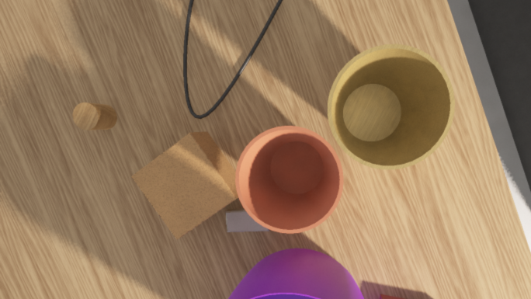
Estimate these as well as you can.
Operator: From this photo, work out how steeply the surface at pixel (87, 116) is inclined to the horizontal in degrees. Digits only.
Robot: 0
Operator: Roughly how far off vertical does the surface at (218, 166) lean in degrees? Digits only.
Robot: 1
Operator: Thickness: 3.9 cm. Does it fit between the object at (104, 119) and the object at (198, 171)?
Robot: yes
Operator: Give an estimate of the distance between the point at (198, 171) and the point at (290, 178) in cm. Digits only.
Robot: 9.8
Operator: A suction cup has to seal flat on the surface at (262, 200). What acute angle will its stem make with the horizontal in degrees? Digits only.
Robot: 8
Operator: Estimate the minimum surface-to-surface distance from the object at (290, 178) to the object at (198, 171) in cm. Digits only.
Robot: 2.0
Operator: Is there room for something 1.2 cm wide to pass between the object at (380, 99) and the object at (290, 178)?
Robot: no
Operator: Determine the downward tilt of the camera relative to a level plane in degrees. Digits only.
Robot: 81
